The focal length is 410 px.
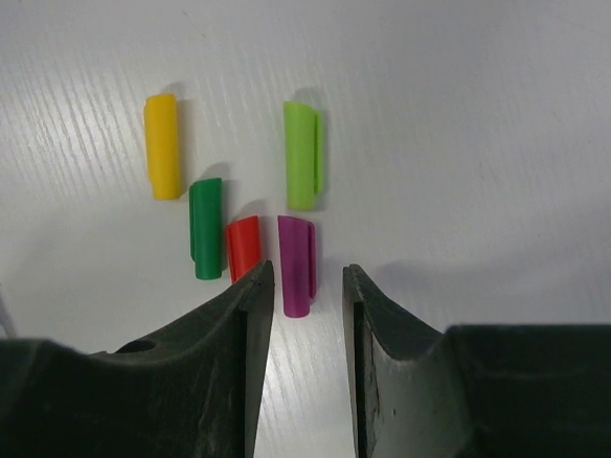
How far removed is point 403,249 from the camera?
0.167 metres

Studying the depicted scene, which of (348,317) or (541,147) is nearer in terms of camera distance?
(348,317)

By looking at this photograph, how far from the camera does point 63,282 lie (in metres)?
0.186

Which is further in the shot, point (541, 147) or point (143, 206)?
point (143, 206)

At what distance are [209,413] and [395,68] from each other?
0.451ft

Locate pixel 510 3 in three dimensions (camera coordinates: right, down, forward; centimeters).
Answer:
(7.7, -8.5, 14.9)

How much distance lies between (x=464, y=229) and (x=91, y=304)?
16.3cm

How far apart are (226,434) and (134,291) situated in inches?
4.59

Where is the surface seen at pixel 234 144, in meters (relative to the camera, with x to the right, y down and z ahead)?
(-0.029, -0.034, 0.168)

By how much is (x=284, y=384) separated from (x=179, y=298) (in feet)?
0.193

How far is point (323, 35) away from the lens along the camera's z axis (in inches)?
6.24

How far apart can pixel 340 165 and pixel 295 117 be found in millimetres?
26

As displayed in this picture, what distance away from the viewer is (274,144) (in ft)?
0.547

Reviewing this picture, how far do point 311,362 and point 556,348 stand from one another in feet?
0.502

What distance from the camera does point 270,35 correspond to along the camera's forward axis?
6.33 inches

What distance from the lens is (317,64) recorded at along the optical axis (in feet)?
0.526

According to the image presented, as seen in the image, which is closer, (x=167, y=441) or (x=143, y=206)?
(x=167, y=441)

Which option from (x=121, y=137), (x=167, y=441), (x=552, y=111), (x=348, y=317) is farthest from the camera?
(x=121, y=137)

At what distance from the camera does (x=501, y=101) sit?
0.507 feet

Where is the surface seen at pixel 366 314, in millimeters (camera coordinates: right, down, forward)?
(14, 20, 95)

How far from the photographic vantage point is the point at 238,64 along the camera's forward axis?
0.164 metres

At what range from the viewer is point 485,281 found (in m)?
0.165

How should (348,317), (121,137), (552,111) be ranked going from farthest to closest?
(121,137)
(552,111)
(348,317)
